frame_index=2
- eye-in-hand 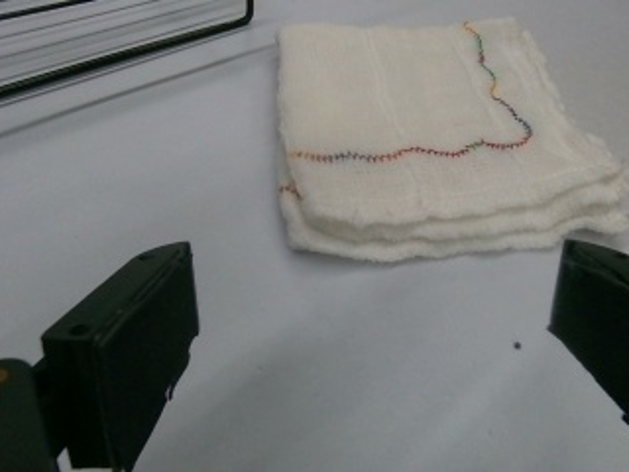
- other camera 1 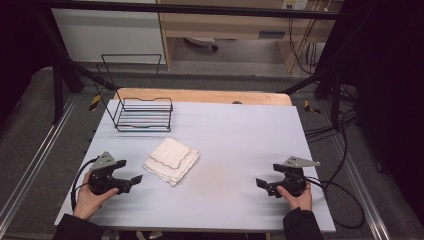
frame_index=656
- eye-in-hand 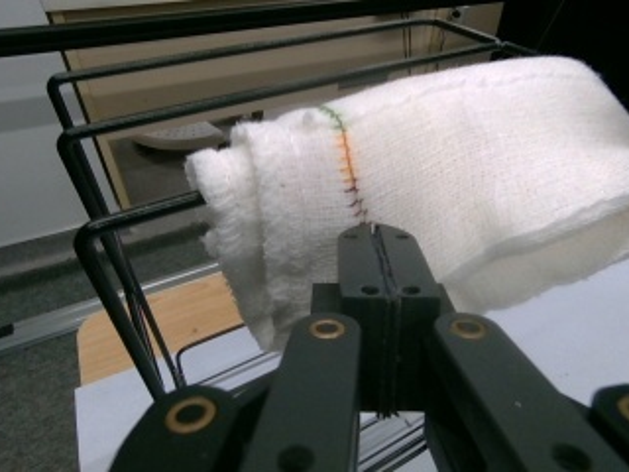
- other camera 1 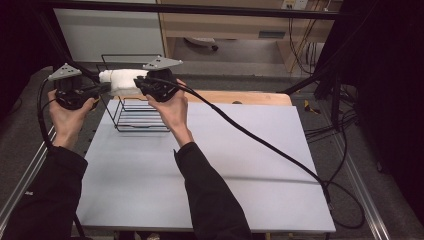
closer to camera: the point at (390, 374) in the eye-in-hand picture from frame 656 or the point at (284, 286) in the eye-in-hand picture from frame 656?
point at (390, 374) in the eye-in-hand picture from frame 656
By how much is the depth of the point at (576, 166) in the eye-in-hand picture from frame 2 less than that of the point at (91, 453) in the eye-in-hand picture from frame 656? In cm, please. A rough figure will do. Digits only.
14
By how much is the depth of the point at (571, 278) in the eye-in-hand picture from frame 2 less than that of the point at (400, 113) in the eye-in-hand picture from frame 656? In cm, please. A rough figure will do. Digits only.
3
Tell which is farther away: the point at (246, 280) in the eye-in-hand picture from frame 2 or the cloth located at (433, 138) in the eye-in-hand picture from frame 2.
cloth located at (433, 138) in the eye-in-hand picture from frame 2
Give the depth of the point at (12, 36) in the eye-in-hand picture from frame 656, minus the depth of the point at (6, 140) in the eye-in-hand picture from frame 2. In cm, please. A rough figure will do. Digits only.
58
